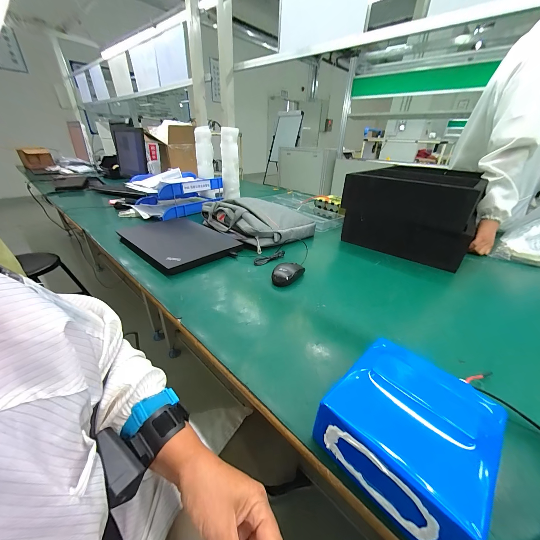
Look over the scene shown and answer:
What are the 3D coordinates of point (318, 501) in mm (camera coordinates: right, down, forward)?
(157, 755, 760)

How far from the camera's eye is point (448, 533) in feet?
0.584

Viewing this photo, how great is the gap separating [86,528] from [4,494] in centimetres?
7.5

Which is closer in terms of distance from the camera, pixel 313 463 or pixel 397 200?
pixel 313 463

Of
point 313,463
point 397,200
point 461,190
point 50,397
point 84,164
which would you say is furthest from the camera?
point 84,164

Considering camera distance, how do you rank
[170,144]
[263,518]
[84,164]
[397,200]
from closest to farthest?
[263,518] < [397,200] < [170,144] < [84,164]

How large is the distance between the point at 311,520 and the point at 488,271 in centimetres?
98.8

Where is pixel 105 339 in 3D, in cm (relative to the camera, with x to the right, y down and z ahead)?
(-20.9, 8.9, 29.7)

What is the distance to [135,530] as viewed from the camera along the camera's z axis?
287 millimetres

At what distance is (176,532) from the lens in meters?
0.388

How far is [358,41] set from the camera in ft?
1.967

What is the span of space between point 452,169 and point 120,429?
1.378m

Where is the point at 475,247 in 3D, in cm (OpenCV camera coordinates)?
(69.7, -7.7, 78.9)

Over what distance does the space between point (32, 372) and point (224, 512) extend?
0.205 m

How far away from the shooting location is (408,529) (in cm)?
20.6

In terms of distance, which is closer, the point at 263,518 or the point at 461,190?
the point at 263,518

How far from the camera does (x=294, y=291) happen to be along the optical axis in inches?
22.66

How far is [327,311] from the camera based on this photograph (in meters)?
0.504

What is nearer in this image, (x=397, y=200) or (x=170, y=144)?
(x=397, y=200)

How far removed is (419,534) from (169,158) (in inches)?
72.48

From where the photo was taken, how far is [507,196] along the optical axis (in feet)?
2.470

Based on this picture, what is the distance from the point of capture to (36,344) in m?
0.164

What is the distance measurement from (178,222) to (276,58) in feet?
2.169
